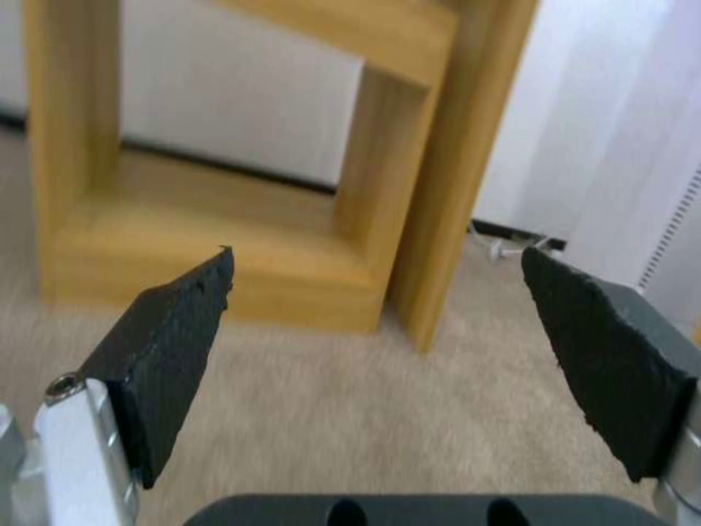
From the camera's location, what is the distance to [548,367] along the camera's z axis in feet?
3.059

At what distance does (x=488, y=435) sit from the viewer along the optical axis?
0.681 meters

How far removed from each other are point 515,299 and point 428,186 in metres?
0.616

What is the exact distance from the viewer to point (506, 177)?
1.598 meters

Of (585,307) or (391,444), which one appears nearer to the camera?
(585,307)

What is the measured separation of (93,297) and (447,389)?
2.235ft

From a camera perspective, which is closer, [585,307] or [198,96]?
[585,307]

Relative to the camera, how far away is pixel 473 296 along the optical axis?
3.698 ft

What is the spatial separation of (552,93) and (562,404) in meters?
1.104

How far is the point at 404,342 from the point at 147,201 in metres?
0.599

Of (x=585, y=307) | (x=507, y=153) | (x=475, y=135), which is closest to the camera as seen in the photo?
(x=585, y=307)

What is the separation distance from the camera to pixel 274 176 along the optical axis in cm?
126.4

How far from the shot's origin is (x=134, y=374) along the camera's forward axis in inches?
2.88

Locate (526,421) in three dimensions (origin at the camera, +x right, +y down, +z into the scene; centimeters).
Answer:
(36.7, 25.5, 74.2)

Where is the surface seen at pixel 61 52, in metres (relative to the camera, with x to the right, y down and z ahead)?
(-0.433, -0.231, 0.533)

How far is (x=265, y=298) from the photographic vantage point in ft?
2.307

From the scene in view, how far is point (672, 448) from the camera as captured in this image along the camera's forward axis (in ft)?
0.241

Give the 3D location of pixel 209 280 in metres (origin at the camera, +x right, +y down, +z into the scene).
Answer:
(-0.043, 0.005, 0.109)

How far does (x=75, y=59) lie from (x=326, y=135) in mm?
789

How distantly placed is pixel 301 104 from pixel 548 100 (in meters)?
1.066

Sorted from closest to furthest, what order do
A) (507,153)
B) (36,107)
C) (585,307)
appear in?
(585,307)
(36,107)
(507,153)

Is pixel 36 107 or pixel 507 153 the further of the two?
pixel 507 153

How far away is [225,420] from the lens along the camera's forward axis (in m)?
0.552
